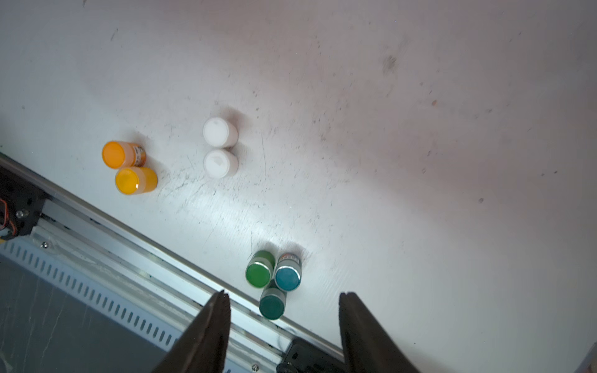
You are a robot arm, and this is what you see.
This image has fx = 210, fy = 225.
right of the claw: the green paint can near (x=272, y=302)? Reply YES or NO.

NO

How much does the wrist need to advance for the fingertips to be even with the green paint can near (x=272, y=302)? Round it. Say it as you would aloud.

four inches

